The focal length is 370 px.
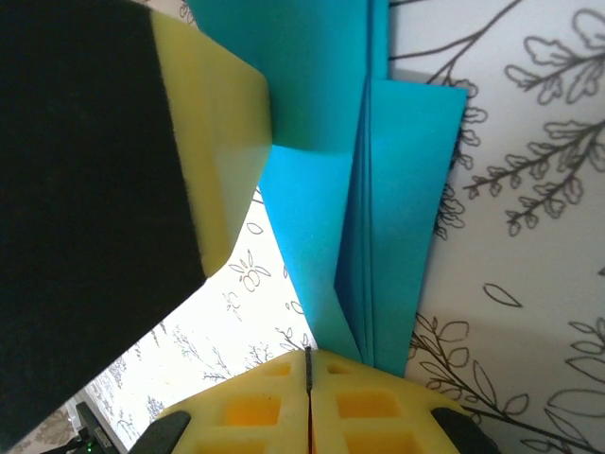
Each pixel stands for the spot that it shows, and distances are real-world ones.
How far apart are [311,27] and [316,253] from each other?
44mm

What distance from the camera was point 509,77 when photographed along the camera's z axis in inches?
1.90

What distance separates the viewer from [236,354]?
12.6 centimetres

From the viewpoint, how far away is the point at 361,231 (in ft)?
0.230

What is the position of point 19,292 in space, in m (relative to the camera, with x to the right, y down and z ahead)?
(-0.032, 0.007, 0.041)

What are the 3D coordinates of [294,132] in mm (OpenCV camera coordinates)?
(-2, -19, 74)

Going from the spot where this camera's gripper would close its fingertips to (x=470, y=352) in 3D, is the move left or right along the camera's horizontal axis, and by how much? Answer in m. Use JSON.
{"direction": "right", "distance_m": 0.027}

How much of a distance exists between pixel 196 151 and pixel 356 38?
0.106ft

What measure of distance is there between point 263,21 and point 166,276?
51mm

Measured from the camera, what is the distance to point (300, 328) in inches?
3.78

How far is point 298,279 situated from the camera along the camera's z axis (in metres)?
0.088

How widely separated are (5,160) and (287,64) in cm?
4.9

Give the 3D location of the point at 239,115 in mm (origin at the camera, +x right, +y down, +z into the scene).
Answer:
(-11, -18, 61)

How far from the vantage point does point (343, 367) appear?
0.261 ft

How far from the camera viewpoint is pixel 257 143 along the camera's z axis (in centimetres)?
7.0

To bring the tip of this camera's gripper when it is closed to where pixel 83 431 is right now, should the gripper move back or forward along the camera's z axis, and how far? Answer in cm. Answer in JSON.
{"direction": "forward", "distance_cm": 35.3}

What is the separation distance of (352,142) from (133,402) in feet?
0.911

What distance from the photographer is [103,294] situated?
0.047 meters

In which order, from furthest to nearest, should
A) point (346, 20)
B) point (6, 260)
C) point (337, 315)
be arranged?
point (337, 315)
point (346, 20)
point (6, 260)

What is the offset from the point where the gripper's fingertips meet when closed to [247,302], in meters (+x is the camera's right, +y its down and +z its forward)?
(-0.019, -0.013, 0.018)

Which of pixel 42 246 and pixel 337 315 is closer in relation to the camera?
pixel 42 246

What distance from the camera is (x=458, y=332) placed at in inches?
2.50

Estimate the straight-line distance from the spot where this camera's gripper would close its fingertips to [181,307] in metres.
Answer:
0.078

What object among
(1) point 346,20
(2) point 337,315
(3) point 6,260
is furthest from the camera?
(2) point 337,315

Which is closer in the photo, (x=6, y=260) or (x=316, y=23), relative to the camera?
(x=6, y=260)

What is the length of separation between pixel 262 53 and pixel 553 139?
54 millimetres

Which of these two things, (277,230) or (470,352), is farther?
(277,230)
